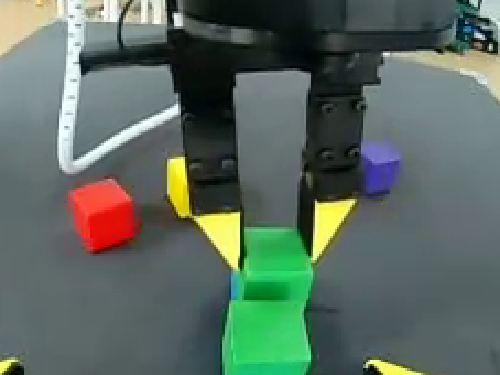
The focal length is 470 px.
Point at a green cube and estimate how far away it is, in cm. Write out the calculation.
Pixel: (267, 336)
Edge pixels: (223, 350), (309, 350)
Size in pixels = 309 - 223 = 86 px
Real size: about 3.2 cm
Distance from the camera = focal length * real size / size in pixels = 470 * 3.2 / 86 = 17.5 cm
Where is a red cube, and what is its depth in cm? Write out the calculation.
Pixel: (104, 215)
Edge pixels: (94, 184), (114, 243)
Size in pixels = sqrt((114 - 94)^2 + (243 - 184)^2) = 62 px
Real size: about 3.8 cm
Distance from the camera = focal length * real size / size in pixels = 470 * 3.8 / 62 = 28.8 cm
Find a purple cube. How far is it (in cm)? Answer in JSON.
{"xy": [379, 155], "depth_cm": 34.5}
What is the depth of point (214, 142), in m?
0.19
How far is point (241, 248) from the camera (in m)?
0.21
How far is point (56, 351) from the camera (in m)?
0.22
